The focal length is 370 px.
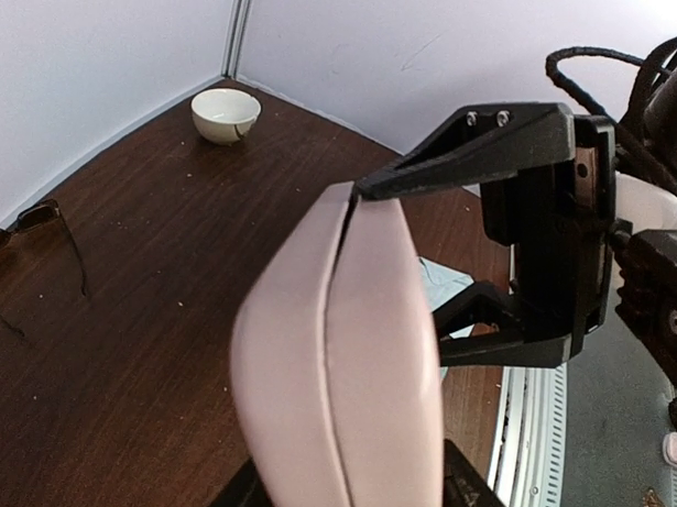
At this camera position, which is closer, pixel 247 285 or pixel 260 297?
pixel 260 297

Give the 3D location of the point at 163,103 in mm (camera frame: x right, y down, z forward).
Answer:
(-346, -296, 638)

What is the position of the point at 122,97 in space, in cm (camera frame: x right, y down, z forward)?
(-37.3, -27.1, 52.9)

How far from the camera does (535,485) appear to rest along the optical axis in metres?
0.360

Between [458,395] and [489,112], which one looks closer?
[489,112]

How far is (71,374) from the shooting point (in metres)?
0.303

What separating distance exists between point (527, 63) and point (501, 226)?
0.601 metres

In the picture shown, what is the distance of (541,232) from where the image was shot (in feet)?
0.493

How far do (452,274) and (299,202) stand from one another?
0.851ft

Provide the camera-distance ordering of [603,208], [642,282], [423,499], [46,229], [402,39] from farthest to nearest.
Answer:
[402,39] → [46,229] → [603,208] → [642,282] → [423,499]

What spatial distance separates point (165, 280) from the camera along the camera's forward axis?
1.342 ft

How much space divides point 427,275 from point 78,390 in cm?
47.7

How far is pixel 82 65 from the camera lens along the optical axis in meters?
0.409

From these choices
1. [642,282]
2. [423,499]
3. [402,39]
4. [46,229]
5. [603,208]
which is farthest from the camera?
[402,39]

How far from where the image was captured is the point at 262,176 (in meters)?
0.575

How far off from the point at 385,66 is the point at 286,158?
29.4 cm

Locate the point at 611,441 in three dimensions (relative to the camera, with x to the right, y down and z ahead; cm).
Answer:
(43.7, 30.0, 42.9)

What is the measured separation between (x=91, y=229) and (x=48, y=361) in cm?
18.7

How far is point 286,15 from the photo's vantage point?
684 millimetres

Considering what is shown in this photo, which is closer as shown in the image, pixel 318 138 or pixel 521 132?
pixel 521 132

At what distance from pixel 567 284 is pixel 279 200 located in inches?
18.14

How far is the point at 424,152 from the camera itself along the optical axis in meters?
0.143

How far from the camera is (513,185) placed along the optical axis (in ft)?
0.526
